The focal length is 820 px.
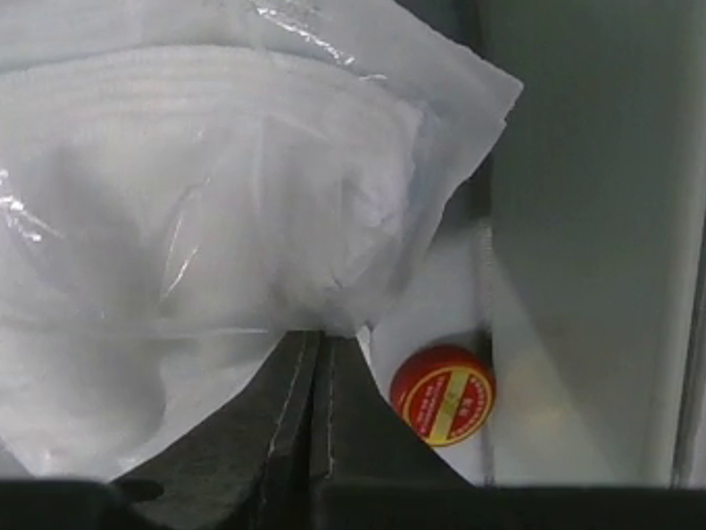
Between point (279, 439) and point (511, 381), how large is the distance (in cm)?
11.2

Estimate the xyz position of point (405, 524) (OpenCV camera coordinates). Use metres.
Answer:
(0.002, 0.010, 0.033)

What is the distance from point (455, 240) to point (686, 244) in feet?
0.261

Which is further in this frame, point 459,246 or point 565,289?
point 459,246

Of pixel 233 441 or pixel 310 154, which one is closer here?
pixel 233 441

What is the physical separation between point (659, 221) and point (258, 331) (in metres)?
0.067

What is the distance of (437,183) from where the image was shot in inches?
5.36

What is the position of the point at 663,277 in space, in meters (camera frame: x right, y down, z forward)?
(0.044, 0.002, 0.117)

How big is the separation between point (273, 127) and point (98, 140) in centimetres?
2.7

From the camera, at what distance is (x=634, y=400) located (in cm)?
13.3

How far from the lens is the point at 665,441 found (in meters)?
0.130

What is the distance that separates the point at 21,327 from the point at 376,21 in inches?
2.95

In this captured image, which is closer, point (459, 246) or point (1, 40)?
point (1, 40)

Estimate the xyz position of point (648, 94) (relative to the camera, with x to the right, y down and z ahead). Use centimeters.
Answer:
(4.0, -2.3, 11.1)

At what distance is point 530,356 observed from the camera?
0.578ft

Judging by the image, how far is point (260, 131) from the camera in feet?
0.419

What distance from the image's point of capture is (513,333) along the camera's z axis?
184 mm

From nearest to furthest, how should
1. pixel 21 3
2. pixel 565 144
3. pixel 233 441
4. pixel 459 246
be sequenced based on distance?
pixel 233 441 < pixel 21 3 < pixel 565 144 < pixel 459 246

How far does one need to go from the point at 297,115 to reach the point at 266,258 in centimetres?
2.4

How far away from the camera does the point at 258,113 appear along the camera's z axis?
12.7 centimetres

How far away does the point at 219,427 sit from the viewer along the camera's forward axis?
0.095 meters

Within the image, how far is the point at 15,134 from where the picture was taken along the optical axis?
121 millimetres

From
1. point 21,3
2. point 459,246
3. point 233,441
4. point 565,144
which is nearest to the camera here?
point 233,441
